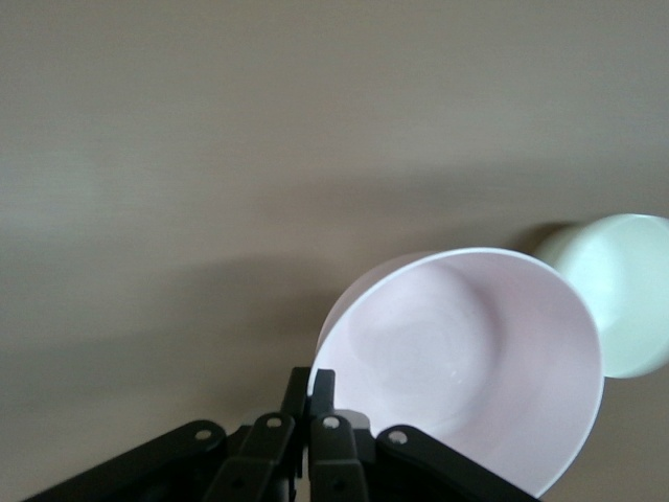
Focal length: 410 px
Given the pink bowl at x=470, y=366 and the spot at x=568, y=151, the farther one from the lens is the spot at x=568, y=151.
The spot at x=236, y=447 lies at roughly 11.3 cm from the camera.
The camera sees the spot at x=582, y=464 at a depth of 35.0 cm.
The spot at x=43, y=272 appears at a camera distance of 25.2 cm.
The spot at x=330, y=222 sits 28.2 cm from the camera.
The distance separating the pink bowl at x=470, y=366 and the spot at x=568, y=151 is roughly 20.4 cm.
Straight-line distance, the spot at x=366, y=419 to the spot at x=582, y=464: 32.6 cm.
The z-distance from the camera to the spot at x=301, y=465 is 13.1 cm.
